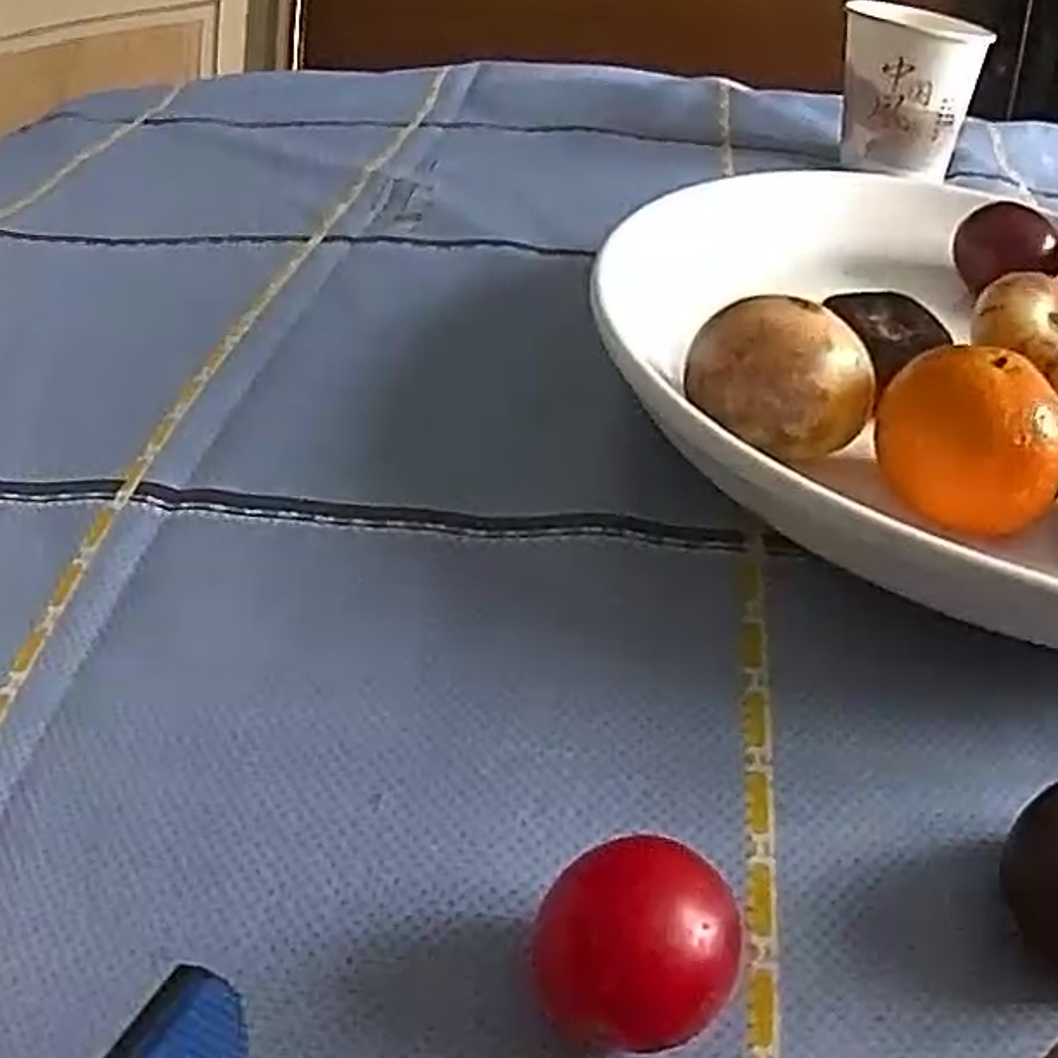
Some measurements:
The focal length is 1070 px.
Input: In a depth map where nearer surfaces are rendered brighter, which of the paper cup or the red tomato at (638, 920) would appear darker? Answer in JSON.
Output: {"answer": "the paper cup"}
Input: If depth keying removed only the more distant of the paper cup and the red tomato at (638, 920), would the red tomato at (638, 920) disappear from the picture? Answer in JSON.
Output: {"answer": "no"}
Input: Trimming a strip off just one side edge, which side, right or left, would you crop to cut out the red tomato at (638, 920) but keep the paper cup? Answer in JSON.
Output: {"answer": "left"}
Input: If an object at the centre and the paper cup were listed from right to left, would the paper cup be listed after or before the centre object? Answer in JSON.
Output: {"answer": "before"}
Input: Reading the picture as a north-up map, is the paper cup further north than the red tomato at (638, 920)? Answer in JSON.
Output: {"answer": "yes"}
